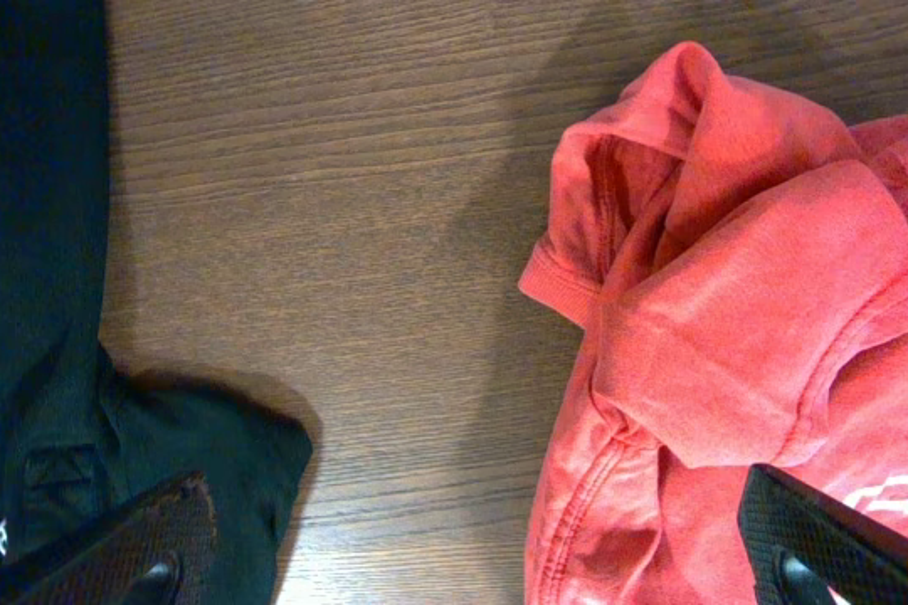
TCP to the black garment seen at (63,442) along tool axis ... 13 centimeters
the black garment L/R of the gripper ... left
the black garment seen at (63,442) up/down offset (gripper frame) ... 10 centimeters down
